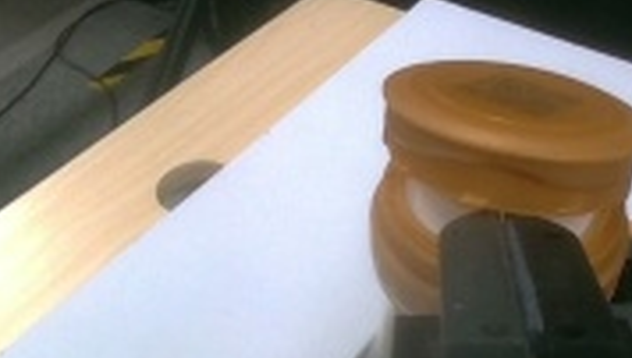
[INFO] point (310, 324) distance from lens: 39.4 cm
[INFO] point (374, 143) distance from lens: 49.6 cm
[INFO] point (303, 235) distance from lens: 44.1 cm
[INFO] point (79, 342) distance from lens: 39.6 cm
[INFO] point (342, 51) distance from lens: 61.5 cm
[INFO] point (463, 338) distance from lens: 7.8 cm
